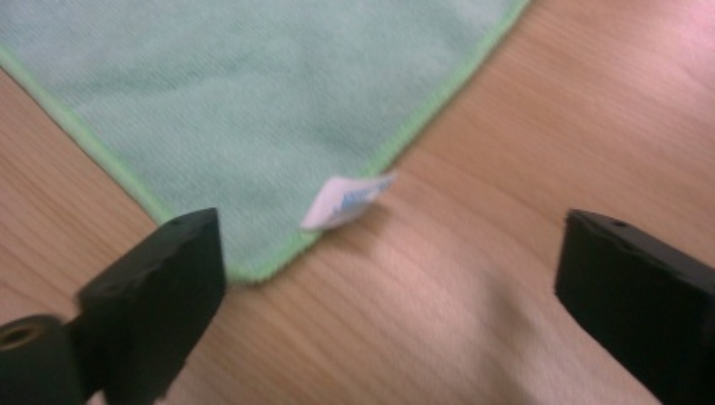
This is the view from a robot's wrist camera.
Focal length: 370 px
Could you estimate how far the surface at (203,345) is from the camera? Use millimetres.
Approx. 115 millimetres
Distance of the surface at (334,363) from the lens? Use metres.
Approx. 0.112 metres
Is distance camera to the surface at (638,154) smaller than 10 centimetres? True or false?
False
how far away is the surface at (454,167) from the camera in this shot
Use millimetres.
Approx. 139 millimetres
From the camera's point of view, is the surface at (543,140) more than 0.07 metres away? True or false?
True
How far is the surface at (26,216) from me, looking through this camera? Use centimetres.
Approx. 13.5 centimetres
